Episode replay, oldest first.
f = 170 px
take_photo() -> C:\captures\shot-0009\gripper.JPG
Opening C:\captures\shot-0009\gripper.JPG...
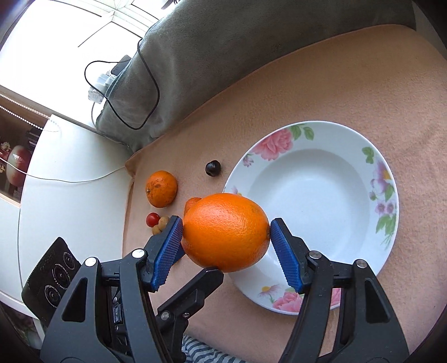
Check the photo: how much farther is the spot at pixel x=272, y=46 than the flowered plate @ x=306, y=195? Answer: About 4.7cm.
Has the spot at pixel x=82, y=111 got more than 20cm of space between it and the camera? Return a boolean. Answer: True
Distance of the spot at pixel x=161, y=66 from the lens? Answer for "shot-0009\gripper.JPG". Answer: Looks like 24.2cm.
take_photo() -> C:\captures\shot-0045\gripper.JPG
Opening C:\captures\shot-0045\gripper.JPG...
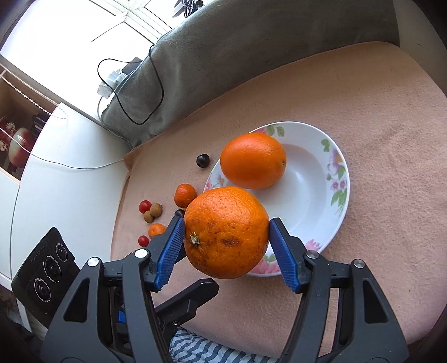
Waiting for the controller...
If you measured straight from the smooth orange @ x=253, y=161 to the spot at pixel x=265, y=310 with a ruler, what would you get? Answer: Approximately 16.5cm.
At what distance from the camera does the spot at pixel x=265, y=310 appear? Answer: 14.2cm.
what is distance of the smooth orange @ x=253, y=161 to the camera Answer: That's 17.0cm.
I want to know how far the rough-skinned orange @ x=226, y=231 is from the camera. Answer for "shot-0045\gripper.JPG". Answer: Maybe 10.3cm.
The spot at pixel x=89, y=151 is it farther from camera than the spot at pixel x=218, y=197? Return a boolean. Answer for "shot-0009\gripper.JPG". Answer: True
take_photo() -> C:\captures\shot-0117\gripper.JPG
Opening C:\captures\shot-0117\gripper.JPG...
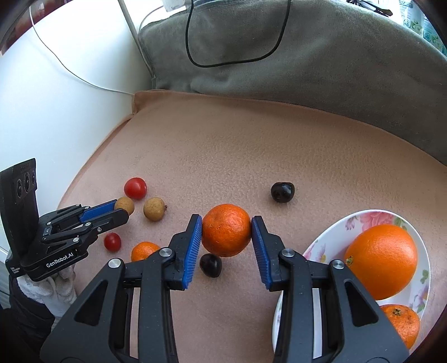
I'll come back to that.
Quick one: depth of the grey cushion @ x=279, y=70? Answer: Roughly 19.7cm from the viewpoint.
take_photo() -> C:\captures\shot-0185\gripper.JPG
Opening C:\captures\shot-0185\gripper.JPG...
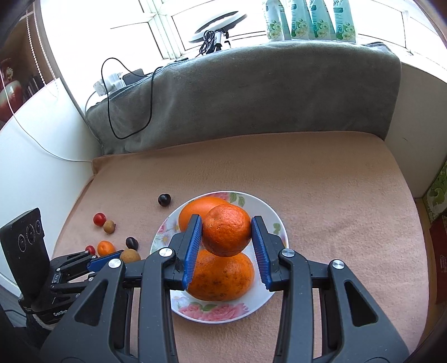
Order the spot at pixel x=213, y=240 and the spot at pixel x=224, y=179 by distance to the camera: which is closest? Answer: That would be the spot at pixel x=213, y=240.
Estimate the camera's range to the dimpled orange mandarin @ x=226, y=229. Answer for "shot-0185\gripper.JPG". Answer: It's 11.0cm away.
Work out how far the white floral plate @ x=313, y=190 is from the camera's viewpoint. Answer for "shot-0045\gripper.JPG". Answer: Its depth is about 16.6cm.
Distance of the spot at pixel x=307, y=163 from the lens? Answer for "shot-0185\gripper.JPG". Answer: 27.2cm, roughly.
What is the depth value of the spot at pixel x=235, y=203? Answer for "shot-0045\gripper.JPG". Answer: Around 11.3cm.
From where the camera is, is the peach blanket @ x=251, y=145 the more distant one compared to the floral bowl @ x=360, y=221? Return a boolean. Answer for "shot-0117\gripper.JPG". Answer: True
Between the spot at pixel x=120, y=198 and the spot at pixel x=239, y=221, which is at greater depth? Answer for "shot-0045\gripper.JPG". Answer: I'd go with the spot at pixel x=120, y=198.
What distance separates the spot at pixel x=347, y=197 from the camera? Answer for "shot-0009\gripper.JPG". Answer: I'd say 12.8cm.
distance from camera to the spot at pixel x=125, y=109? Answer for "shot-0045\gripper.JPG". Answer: About 38.4cm.
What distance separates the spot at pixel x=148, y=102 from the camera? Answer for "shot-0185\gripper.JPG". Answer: 33.1cm.
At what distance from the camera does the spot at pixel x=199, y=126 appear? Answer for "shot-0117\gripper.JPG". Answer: The depth is 28.4cm.
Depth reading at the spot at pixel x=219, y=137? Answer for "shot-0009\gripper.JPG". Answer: I'd say 28.8cm.
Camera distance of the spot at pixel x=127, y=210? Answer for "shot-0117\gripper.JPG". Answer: Close to 18.6cm.
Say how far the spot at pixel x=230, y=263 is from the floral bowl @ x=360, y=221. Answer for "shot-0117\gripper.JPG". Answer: approx 13.1cm
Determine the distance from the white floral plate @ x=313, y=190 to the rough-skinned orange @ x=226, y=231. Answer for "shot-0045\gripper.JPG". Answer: About 11.4cm.
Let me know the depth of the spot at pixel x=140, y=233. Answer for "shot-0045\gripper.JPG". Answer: Depth: 36.5cm.
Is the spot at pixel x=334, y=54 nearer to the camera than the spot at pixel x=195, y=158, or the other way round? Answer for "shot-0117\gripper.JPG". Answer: That's the spot at pixel x=334, y=54.
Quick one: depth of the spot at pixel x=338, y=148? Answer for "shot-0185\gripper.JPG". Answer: I'd say 26.6cm.
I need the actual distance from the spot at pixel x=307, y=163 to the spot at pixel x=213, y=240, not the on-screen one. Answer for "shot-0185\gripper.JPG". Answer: Just about 22.9cm.
